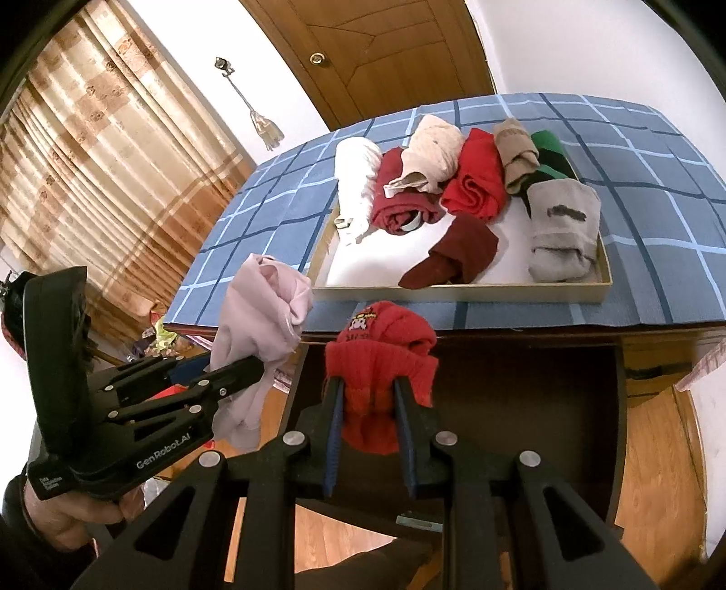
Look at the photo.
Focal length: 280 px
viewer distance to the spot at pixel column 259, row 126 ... 106.2 cm
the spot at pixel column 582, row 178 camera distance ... 24.1 cm
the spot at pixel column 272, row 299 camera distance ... 16.4 cm
